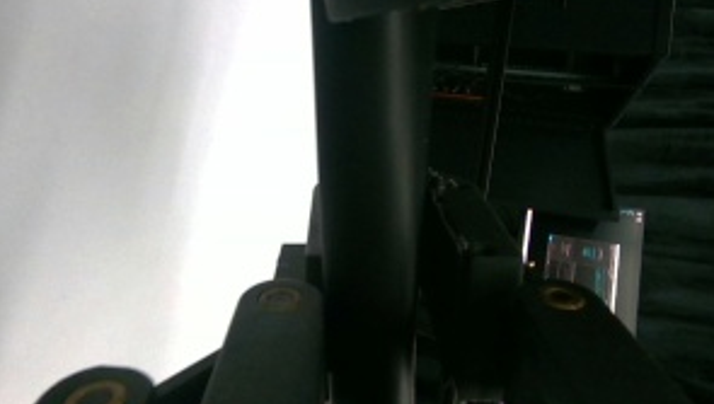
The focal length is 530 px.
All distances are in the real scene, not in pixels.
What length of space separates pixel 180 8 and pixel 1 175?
0.09 meters

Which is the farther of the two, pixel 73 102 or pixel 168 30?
pixel 168 30

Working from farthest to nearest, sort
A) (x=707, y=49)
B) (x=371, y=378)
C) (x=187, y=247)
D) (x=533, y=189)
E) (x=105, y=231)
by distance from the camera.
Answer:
(x=707, y=49) > (x=533, y=189) > (x=187, y=247) > (x=105, y=231) > (x=371, y=378)

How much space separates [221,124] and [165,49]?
0.166ft

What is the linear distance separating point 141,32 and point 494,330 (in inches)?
6.06

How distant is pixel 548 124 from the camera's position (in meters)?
2.04

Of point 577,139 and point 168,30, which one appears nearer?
point 168,30

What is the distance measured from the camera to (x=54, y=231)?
151 millimetres

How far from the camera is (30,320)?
14.7 centimetres

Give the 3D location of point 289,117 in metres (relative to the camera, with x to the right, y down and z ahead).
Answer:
(-0.040, -0.050, 0.306)

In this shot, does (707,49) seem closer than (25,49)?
No

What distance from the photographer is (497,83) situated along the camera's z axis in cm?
122.3

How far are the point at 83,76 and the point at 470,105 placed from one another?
197.6cm

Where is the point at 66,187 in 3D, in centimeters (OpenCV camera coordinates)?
(-8.5, -0.4, 15.2)

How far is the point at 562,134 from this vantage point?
79.70 inches

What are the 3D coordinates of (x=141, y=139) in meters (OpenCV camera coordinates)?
(-0.075, -0.022, 0.182)

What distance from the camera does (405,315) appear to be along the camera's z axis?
73mm

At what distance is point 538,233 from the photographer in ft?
5.52

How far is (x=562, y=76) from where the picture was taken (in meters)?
1.88

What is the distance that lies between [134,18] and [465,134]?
191.3cm

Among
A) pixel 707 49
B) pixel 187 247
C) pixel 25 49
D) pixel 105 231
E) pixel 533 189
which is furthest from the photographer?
pixel 707 49

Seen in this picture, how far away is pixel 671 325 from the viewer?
2.05m

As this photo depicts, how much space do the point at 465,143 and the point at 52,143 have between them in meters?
1.93
